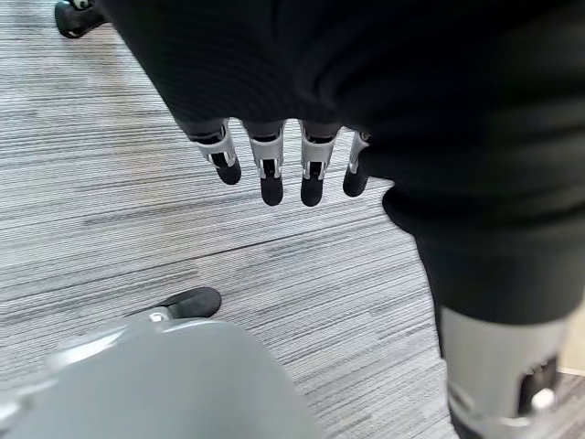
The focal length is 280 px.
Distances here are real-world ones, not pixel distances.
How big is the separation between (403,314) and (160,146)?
0.584 meters

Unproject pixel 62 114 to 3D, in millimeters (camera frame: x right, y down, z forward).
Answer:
(-364, -187, 439)

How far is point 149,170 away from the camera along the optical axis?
47.0 centimetres

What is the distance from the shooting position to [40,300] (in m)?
0.411

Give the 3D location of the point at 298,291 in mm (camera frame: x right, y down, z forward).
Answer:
(-1, 106, 544)

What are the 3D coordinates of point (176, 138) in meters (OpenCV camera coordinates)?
(-0.208, -0.166, 0.488)

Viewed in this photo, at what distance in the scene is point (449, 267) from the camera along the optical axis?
0.062 meters

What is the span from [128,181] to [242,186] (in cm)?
18.1

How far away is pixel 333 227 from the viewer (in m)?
0.588

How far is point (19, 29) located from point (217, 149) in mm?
570

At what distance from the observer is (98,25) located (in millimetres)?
455

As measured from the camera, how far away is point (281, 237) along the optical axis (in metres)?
0.541

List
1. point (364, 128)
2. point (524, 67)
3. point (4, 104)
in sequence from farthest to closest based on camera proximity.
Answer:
point (4, 104) → point (364, 128) → point (524, 67)

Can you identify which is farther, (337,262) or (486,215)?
(337,262)

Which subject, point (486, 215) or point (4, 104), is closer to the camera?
point (486, 215)

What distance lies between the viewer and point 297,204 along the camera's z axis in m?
0.562

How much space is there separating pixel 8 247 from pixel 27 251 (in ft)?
0.078

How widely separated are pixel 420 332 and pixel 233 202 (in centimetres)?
49.6

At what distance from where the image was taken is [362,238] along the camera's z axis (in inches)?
24.19

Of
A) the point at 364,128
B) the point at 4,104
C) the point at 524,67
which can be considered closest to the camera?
the point at 524,67

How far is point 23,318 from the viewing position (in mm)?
402

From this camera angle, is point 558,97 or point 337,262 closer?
point 558,97

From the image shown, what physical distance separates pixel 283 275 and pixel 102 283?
288 mm
